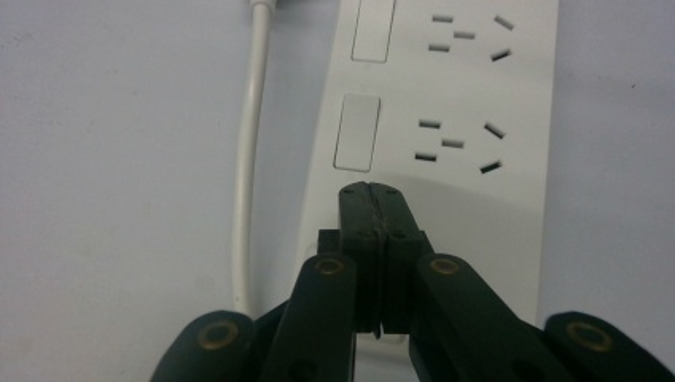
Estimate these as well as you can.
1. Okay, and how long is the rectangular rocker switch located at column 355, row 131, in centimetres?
Around 2.8 centimetres long.
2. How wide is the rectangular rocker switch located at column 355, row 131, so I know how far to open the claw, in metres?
Something like 0.013 metres.
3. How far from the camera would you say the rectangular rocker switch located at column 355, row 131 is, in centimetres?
Its depth is about 12.9 centimetres.
